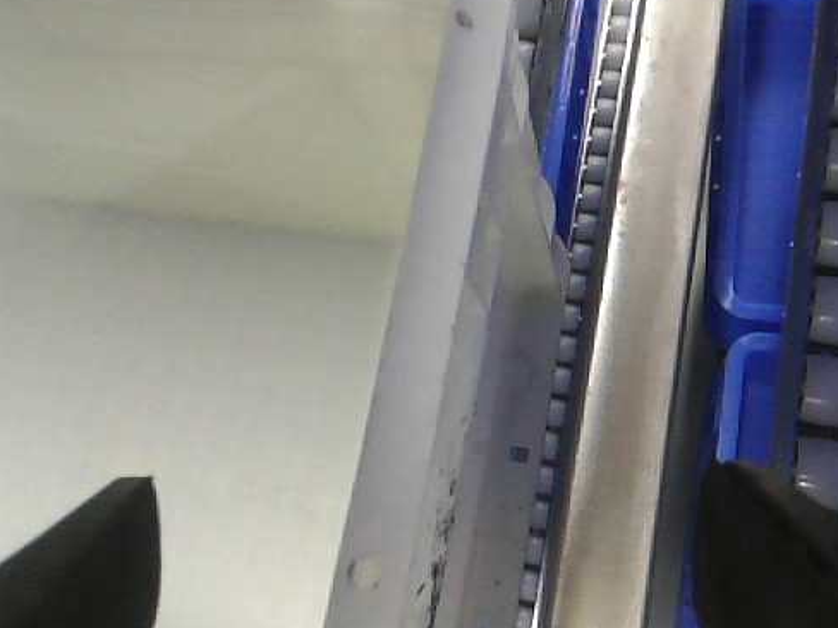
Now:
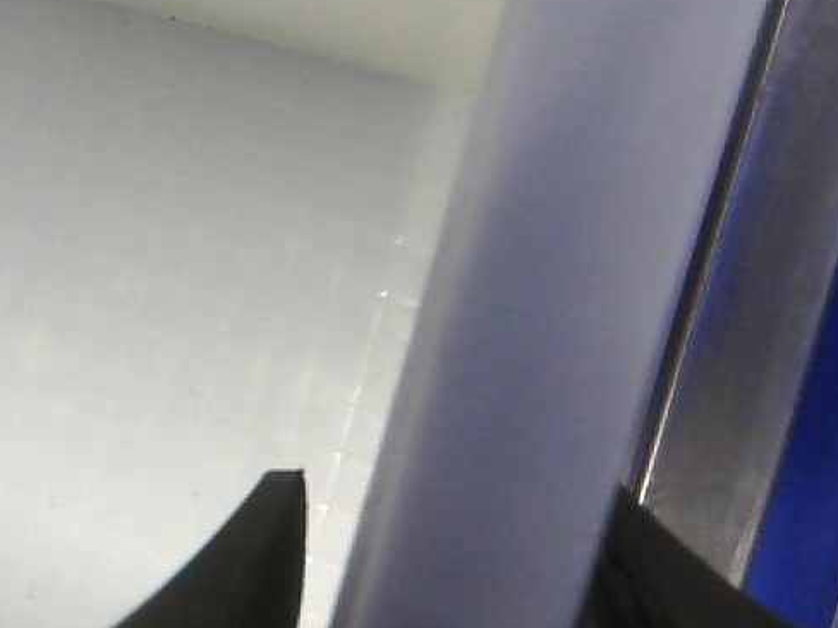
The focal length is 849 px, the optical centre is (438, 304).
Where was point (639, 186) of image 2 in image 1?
[433, 123]
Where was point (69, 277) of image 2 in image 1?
[130, 377]
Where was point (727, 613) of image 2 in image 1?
on the gripper
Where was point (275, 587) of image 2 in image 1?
on the gripper
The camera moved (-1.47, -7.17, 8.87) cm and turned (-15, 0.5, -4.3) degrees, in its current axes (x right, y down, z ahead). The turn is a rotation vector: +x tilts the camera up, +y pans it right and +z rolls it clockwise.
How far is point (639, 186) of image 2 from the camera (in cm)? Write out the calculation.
Match in image 1: (433, 123)
Lens distortion: small
Without the rotation = (433, 123) rotated by (15, -0.5, 4.3) degrees = (449, -129)
Shift in y = -129 - 186 = -315 px
Pixels from centre = -129 - 304 = -433 px
Depth = (focal length × move down - pixels from centre × move ahead) / shift = (849 × (-7.17) - (-433) × 8.87) / (-315) = (-6087.33 - (-3840.71)) / (-315) = -2246.62 / (-315) = 7.1 cm
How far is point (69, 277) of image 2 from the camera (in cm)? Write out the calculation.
Match in image 1: (130, 377)
Lens distortion: small
Without the rotation = (130, 377) rotated by (15, -0.5, 4.3) degrees = (120, 129)
Shift in y = 129 - 277 = -148 px
Pixels from centre = 129 - 304 = -175 px
Depth = (focal length × move down - pixels from centre × move ahead) / shift = (849 × (-7.17) - (-175) × 8.87) / (-148) = (-6087.33 - (-1552.25)) / (-148) = -4535.08 / (-148) = 30.6 cm
